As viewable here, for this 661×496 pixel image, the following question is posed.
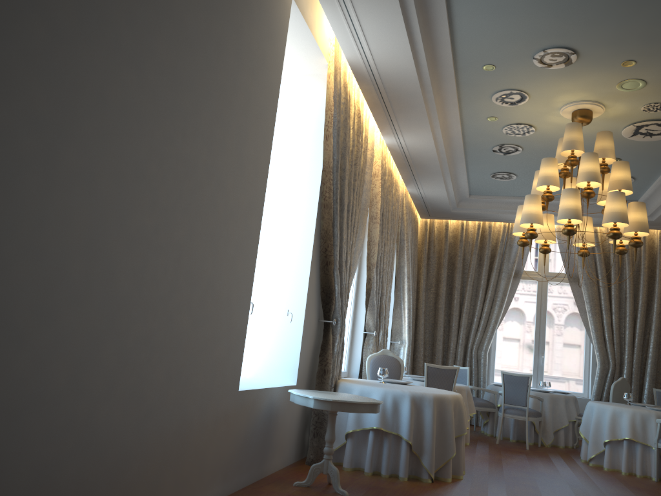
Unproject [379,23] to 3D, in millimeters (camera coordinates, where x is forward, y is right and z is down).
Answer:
(5133, 443, -2011)

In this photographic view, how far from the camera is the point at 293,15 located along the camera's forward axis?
5158 millimetres

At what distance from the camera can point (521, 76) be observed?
248 inches

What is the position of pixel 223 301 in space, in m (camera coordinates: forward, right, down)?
(3.99, -0.75, 0.37)

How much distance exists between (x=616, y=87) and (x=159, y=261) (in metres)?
5.45

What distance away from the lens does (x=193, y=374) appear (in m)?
3.65

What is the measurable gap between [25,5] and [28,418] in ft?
5.41

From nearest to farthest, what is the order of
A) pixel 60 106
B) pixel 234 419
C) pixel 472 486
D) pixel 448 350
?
pixel 60 106
pixel 234 419
pixel 472 486
pixel 448 350

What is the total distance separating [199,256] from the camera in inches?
143

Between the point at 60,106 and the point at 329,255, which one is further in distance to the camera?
the point at 329,255

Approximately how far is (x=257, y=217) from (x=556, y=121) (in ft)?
15.3

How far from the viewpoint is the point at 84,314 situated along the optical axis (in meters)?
2.64

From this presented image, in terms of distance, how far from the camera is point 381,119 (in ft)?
23.8

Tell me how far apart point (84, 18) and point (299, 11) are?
290 centimetres

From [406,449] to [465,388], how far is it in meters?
3.12

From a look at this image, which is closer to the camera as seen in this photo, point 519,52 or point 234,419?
point 234,419

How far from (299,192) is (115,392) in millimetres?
3466

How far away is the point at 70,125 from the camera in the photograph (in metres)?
2.48

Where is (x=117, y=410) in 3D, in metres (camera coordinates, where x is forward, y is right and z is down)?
(2.92, -1.09, 0.83)

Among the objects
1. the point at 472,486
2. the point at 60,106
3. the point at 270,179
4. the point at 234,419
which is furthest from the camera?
the point at 270,179

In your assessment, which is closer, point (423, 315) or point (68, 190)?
point (68, 190)

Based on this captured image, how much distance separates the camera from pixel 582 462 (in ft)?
26.1

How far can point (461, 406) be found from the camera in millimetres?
5985
